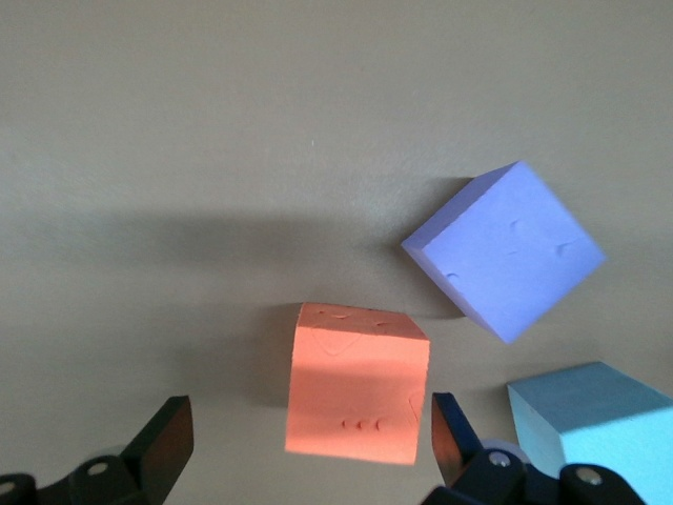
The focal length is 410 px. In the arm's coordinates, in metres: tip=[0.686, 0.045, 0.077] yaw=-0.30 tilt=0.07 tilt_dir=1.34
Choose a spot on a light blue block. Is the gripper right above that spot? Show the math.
Light blue block: at (506, 251)
Where the gripper would land: (314, 386)
Error right in the picture: about 0.085 m
Error up in the picture: about 0.059 m
Picture right, in the arm's axes = (cos(yaw), sin(yaw)) = (cos(-0.30), sin(-0.30)) = (0.955, -0.296)
Picture up, in the arm's axes = (-sin(yaw), cos(yaw)) = (0.296, 0.955)
Move = error right * picture right + error up * picture up = 0.085 * (0.955, -0.296) + 0.059 * (0.296, 0.955) = (0.099, 0.031) m
New position = tip + move = (0.686, 0.045) + (0.099, 0.031) = (0.785, 0.076) m
Length of the move = sqrt(0.099^2 + 0.031^2) = 0.104 m
Lined up (within 0.02 m)? 0.104 >= 0.02, so no
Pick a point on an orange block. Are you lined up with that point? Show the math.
Orange block: at (359, 358)
Where the gripper would land: (314, 386)
Error right in the picture: about 0.020 m
Error up in the picture: about 0.013 m
Picture right, in the arm's axes = (cos(yaw), sin(yaw)) = (cos(-0.30), sin(-0.30)) = (0.955, -0.296)
Picture up, in the arm's axes = (-sin(yaw), cos(yaw)) = (0.296, 0.955)
Move = error right * picture right + error up * picture up = 0.020 * (0.955, -0.296) + 0.013 * (0.296, 0.955) = (0.023, 0.006) m
New position = tip + move = (0.686, 0.045) + (0.023, 0.006) = (0.709, 0.051) m
Length of the move = sqrt(0.023^2 + 0.006^2) = 0.024 m
Lined up (within 0.02 m)? 0.024 >= 0.02, so no
